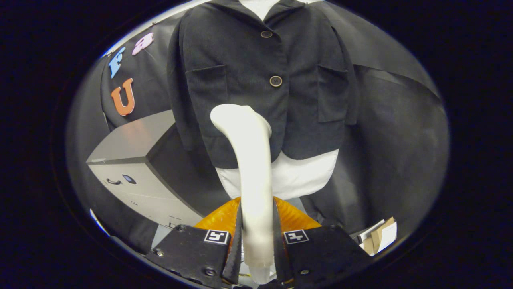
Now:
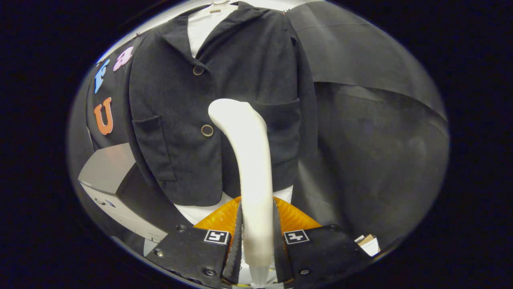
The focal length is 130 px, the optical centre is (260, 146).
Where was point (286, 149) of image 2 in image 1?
[339, 109]
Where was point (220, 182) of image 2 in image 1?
[282, 134]
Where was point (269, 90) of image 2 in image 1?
[325, 59]
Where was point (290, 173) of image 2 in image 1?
[339, 134]
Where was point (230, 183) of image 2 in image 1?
[290, 137]
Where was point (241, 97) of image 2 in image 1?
[305, 59]
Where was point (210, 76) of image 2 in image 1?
[279, 39]
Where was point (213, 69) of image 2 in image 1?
[281, 35]
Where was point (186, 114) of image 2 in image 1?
[255, 65]
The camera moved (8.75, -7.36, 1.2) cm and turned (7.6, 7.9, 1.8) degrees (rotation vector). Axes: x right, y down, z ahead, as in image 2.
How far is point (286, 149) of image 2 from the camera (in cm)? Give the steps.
In image 1: (339, 109)
Lens distortion: too large to triangulate
Depth by eye ≈ 26.9 cm
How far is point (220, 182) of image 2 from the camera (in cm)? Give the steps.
In image 1: (282, 134)
Lens distortion: too large to triangulate
Depth by eye ≈ 24.7 cm
